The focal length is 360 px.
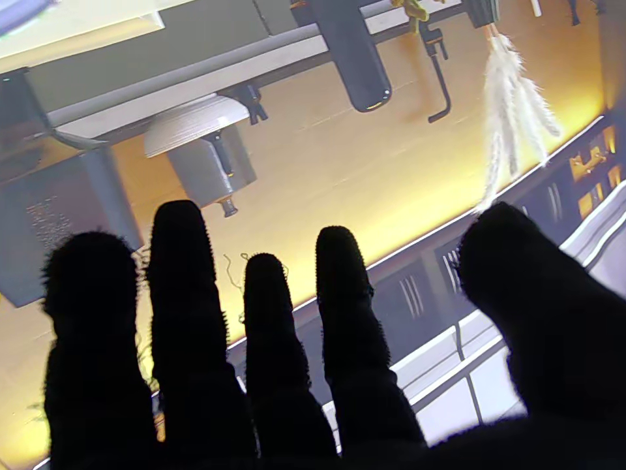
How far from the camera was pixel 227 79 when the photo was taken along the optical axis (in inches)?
19.19

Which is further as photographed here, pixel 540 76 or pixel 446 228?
pixel 540 76

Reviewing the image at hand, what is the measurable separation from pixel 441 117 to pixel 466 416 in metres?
0.62

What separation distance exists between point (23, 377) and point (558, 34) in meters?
1.18

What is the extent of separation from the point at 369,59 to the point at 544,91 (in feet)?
1.53

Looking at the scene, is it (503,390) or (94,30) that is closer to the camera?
(94,30)

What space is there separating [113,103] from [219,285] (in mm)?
283

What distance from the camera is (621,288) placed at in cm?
103.2

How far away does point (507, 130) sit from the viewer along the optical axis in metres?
0.74

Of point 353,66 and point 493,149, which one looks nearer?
point 353,66

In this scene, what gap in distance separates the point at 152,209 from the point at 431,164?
481 mm

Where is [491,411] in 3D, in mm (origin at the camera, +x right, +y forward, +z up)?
(392, 809, -388)

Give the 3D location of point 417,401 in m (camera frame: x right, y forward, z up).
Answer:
(0.204, 0.714, -0.326)

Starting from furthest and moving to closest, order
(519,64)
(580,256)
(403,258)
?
(580,256) → (519,64) → (403,258)

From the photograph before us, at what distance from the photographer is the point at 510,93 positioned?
0.74 meters

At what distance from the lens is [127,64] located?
1.428 feet

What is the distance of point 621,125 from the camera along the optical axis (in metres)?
0.97

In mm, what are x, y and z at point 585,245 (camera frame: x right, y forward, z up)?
(670, 921, -27)

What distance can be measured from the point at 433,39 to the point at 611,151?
25.88 inches

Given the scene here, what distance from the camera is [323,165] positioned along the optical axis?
22.33 inches

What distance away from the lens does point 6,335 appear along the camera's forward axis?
0.41 meters

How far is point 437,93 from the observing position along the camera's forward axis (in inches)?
25.75

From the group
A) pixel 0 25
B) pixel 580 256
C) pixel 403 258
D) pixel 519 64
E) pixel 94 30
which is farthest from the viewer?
pixel 580 256
